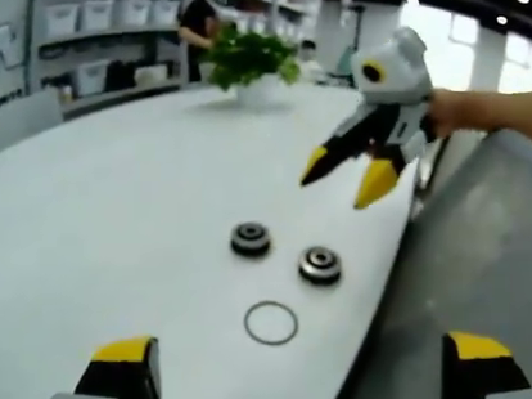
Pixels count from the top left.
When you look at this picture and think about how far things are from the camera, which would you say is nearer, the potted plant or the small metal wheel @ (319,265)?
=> small metal wheel
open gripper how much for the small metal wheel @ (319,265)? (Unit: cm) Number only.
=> 4.1
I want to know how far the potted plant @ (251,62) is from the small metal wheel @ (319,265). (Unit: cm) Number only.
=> 77.5
